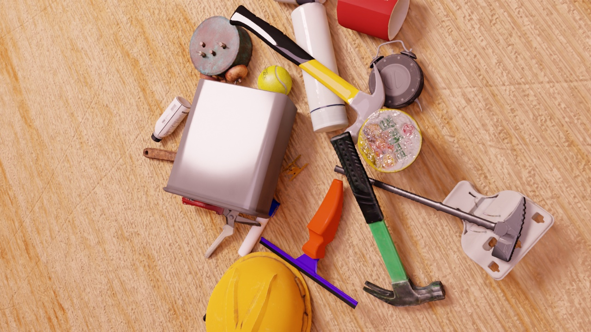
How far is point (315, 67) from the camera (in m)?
0.72
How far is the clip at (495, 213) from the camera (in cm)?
66.6
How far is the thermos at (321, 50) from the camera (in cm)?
77.7
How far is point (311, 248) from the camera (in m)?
0.76
